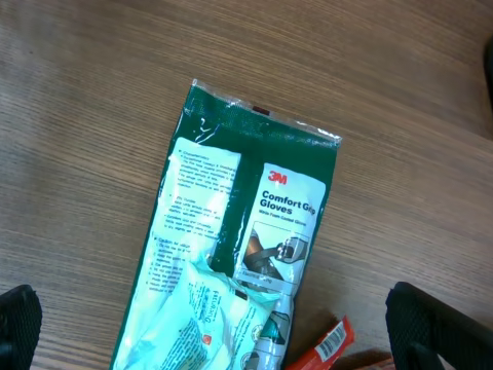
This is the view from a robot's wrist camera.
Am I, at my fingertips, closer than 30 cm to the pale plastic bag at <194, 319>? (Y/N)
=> Y
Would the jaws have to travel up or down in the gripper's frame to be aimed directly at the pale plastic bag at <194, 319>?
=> down
